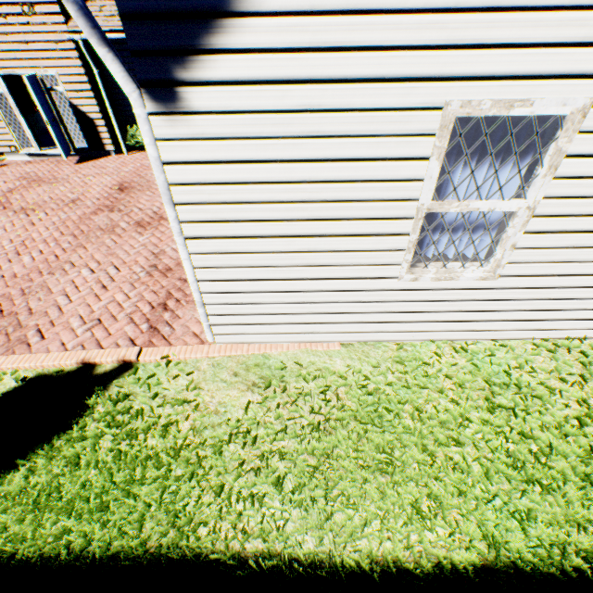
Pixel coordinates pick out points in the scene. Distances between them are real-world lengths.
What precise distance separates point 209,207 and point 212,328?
155cm

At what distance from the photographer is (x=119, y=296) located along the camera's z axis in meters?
4.68

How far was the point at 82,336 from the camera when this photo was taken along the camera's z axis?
4.05 metres

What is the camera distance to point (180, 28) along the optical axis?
181cm

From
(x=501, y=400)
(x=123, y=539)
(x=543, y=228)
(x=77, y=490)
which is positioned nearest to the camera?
(x=123, y=539)

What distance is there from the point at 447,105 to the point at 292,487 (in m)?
3.10

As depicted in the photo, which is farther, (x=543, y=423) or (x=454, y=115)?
(x=543, y=423)

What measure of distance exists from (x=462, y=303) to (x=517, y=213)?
1062 mm

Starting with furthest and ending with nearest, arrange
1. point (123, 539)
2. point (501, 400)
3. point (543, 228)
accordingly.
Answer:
1. point (501, 400)
2. point (543, 228)
3. point (123, 539)

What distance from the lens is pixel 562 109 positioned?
6.88 ft

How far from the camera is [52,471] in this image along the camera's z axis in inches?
106

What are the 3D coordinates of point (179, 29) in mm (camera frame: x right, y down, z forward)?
(-717, -1634, 1812)

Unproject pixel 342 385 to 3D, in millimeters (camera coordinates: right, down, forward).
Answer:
(495, 965, 3201)

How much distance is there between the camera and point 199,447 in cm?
279

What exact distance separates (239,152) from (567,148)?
2499mm

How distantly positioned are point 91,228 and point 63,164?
581 cm

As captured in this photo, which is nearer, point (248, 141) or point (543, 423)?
point (248, 141)

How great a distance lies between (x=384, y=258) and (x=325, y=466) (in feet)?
6.40

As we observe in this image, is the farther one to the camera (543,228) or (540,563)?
(543,228)

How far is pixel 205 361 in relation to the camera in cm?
363

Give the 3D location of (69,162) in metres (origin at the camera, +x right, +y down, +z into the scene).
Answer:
(-7.80, -4.61, 10.20)

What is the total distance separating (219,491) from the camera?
2385 millimetres

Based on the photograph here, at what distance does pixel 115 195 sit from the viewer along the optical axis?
7.86 m
